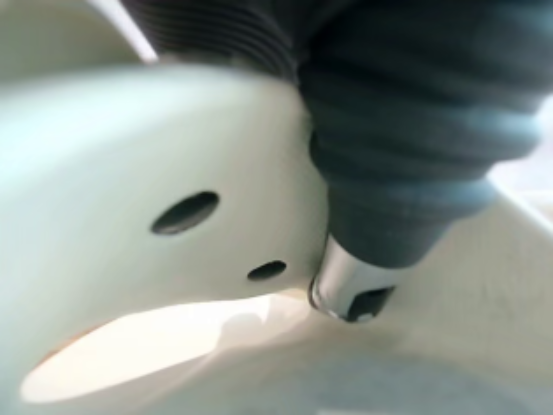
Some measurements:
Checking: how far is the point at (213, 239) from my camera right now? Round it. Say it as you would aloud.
Seven centimetres.
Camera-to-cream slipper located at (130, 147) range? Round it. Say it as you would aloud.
Five centimetres.
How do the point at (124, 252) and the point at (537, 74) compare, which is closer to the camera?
The point at (537, 74).
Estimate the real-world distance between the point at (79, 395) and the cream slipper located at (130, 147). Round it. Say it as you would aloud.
Eight centimetres.
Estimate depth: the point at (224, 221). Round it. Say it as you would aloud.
Seven centimetres.
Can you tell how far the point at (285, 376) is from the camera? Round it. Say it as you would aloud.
Seven centimetres.
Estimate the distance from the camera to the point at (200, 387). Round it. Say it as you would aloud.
Eight centimetres.
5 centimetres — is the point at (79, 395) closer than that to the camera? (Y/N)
N.
